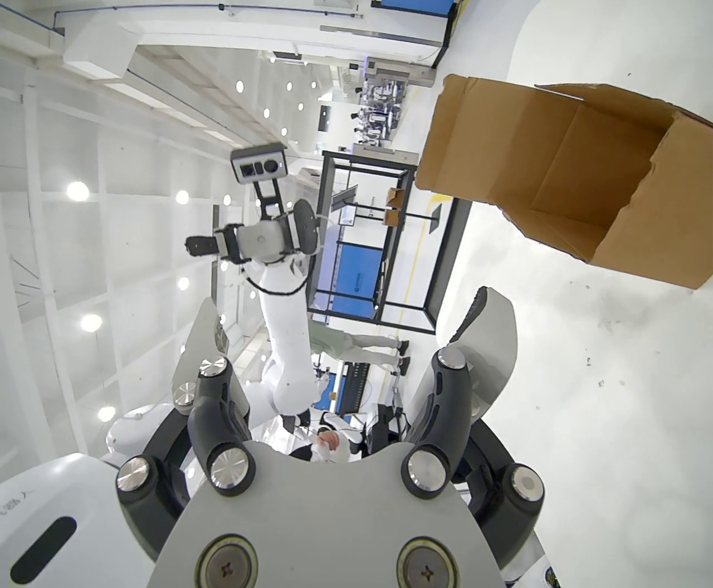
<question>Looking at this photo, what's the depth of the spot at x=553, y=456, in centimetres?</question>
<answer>23.7 cm.</answer>
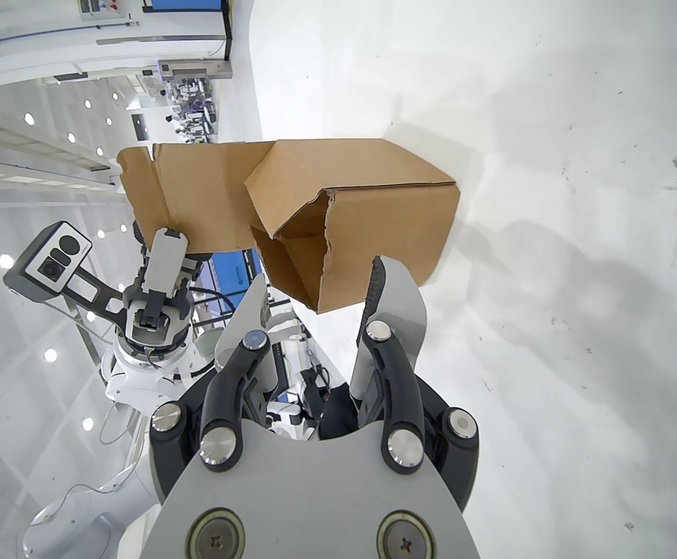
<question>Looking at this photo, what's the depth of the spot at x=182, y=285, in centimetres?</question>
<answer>22.2 cm.</answer>
